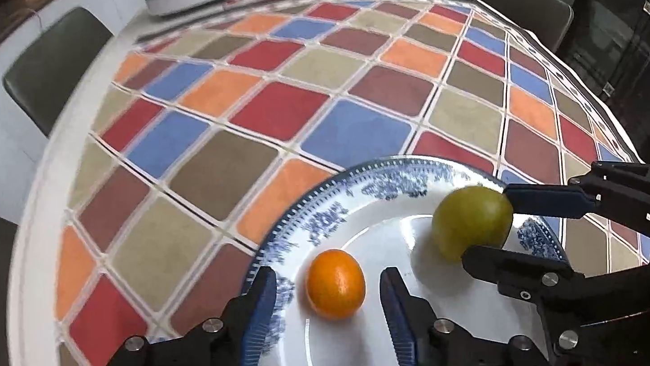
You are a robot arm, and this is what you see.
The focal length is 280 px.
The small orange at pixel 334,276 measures 28 mm across.
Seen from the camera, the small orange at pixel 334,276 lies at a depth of 127 mm.
